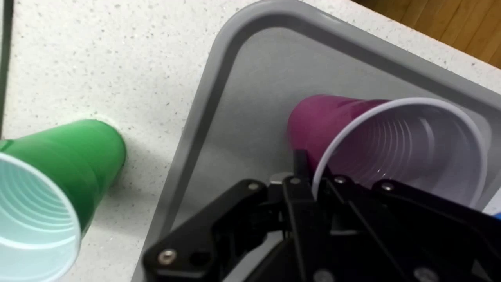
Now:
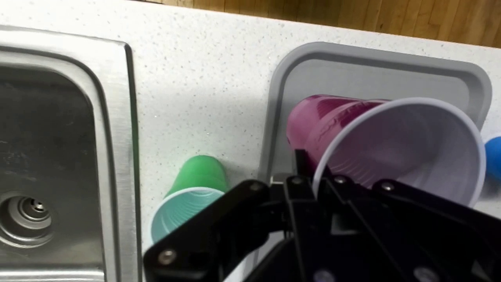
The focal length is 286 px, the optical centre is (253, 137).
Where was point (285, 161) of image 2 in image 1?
[216, 163]
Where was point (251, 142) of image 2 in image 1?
[174, 123]
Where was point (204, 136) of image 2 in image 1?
[108, 94]
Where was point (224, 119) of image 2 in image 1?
[140, 78]
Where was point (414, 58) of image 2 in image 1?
[430, 68]
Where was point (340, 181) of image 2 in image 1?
on the gripper
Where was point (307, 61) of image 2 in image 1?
[276, 28]
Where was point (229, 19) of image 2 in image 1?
out of view
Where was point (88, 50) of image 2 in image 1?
out of view
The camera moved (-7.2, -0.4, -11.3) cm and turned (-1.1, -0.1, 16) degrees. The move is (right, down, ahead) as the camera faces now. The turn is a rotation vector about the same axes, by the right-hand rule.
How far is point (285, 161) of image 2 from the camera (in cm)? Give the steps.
In image 1: (216, 163)
Lens distortion: small
Without the rotation = (216, 163) rotated by (1.1, 0.1, -16) degrees = (224, 167)
Disparity in x = 224 - 285 = -61 px
Pixels from centre = 224 - 253 = -29 px
Depth = (focal length * move right - pixels from centre * move ahead) / disparity = (286 * (-7.2) - (-29) * (-11.3)) / (-61) = (-2059.2 - 327.7) / (-61) = -2386.9 / (-61) = 39.1 cm
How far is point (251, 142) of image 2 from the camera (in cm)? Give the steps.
In image 1: (174, 123)
Lens distortion: small
Without the rotation = (174, 123) rotated by (1.1, 0.1, -16) degrees = (173, 140)
Disparity in x = 173 - 251 = -78 px
Pixels from centre = 173 - 253 = -80 px
Depth = (focal length * move right - pixels from centre * move ahead) / disparity = (286 * (-7.2) - (-80) * (-11.3)) / (-78) = (-2059.2 - 904) / (-78) = -2963.2 / (-78) = 38.0 cm
